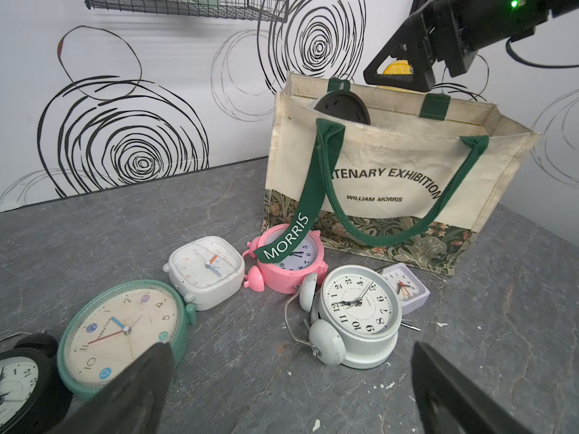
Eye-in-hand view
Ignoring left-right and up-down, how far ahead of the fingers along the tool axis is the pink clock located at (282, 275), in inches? 8.7 in
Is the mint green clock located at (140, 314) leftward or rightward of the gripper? left
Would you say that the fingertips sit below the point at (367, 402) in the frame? no
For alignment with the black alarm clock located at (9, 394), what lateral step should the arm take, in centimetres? 26.0 cm to the left
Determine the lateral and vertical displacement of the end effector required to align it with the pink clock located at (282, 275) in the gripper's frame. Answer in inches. 0.5 in to the left; 6.3 in down
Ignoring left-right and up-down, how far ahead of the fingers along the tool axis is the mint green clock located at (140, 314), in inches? 6.4 in
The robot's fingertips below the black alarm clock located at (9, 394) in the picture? no
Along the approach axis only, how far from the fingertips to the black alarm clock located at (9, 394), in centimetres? 7.6 cm
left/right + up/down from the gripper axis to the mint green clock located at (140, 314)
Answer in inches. 7.2 in to the left; 6.4 in down
